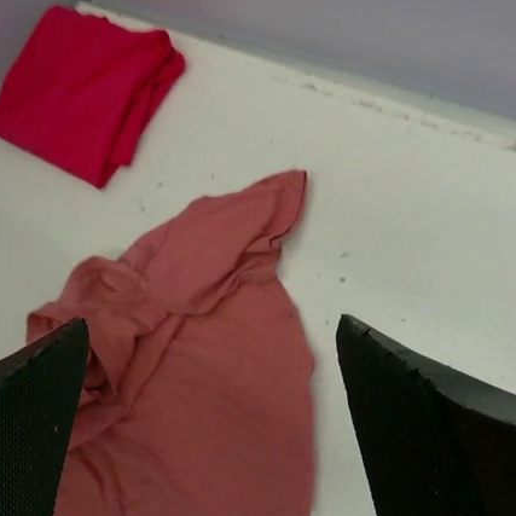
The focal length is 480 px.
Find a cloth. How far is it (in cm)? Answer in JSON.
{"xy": [88, 81], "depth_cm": 65.3}
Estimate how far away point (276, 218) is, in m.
0.524
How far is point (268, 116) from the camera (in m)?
0.574
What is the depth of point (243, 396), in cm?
49.5
